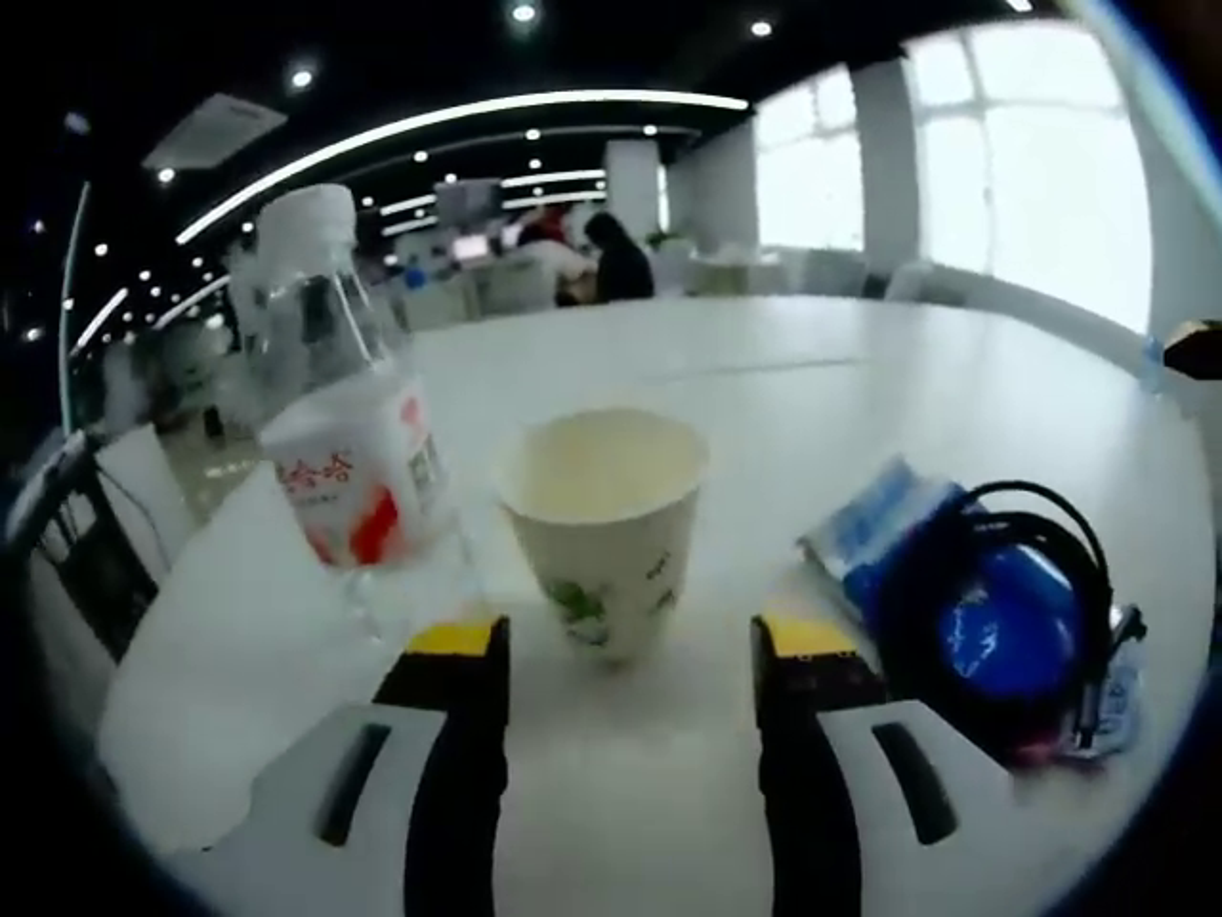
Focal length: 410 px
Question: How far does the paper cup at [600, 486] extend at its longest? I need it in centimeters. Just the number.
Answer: 7.9

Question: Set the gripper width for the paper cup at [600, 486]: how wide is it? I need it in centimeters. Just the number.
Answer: 5.3

